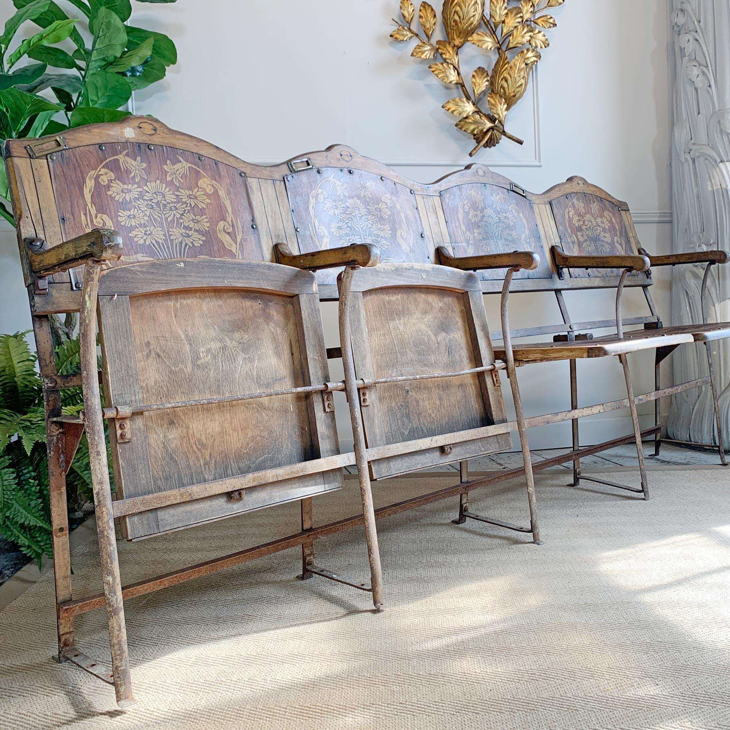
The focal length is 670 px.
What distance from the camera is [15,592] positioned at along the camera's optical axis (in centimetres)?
185

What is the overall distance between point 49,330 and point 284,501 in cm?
62

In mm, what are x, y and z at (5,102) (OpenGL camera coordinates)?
(-1155, 843, -2137)

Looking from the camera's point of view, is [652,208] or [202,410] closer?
[202,410]

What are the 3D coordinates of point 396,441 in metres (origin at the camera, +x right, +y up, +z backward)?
(0.08, -0.20, -1.72)

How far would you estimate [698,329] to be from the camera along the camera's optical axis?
8.82ft

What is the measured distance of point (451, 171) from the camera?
3.22m

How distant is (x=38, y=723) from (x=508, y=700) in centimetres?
83

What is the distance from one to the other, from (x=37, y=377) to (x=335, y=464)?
127 centimetres

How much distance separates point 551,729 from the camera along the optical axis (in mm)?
1048

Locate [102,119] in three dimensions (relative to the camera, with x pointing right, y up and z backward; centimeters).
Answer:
(-90, 84, -228)

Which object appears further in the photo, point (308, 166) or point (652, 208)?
point (652, 208)

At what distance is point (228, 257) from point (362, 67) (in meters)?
1.80

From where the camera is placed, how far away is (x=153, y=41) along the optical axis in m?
2.49

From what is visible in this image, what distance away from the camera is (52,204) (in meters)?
1.51

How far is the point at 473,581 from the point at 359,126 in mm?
2222

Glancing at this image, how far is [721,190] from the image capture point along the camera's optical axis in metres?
3.18

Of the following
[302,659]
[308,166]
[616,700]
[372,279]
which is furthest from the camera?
[308,166]

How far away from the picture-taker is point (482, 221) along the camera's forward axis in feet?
8.48

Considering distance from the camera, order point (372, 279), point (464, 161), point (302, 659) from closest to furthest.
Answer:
point (302, 659)
point (372, 279)
point (464, 161)

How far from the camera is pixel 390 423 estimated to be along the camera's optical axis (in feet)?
5.67

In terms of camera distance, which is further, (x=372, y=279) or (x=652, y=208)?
(x=652, y=208)

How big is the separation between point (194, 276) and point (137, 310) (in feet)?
0.47
